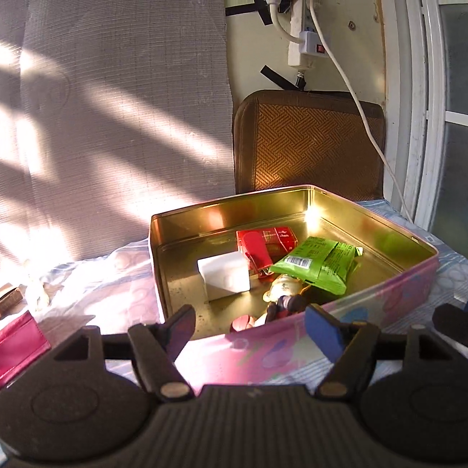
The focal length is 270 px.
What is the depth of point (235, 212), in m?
0.481
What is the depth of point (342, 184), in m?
0.554
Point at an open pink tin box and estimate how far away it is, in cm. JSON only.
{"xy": [355, 306], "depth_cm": 21.5}
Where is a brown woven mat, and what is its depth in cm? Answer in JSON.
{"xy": [309, 143], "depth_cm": 47.1}
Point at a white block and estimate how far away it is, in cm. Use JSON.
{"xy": [228, 275], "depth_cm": 31.1}
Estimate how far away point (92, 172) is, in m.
0.370
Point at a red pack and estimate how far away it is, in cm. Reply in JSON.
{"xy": [273, 239], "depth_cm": 41.2}
